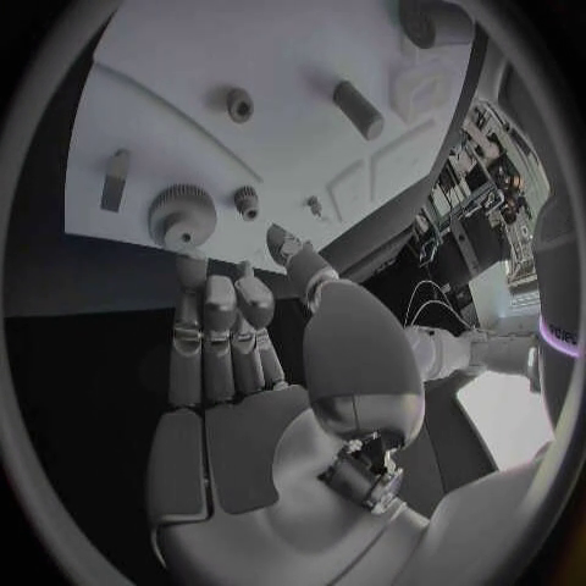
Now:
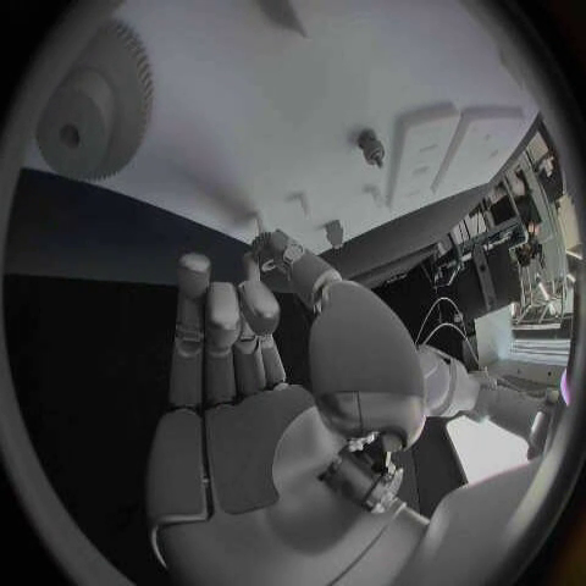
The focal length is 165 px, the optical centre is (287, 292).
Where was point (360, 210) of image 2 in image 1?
[322, 228]
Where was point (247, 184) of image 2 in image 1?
[252, 237]
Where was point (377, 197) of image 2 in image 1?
[329, 220]
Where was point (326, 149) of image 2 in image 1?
[291, 210]
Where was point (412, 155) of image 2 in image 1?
[343, 193]
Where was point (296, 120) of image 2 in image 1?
[273, 205]
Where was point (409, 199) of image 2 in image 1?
[357, 210]
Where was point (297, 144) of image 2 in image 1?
[275, 214]
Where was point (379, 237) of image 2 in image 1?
[347, 238]
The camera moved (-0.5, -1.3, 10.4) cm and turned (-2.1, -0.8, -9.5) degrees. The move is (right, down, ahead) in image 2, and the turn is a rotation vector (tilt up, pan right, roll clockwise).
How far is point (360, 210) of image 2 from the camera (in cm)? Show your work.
Match in image 1: (322, 228)
Lens distortion: too large to triangulate
Depth ~ 17.6 cm
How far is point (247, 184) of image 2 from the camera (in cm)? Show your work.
Match in image 1: (252, 237)
Lens distortion: too large to triangulate
Depth ~ 10.5 cm
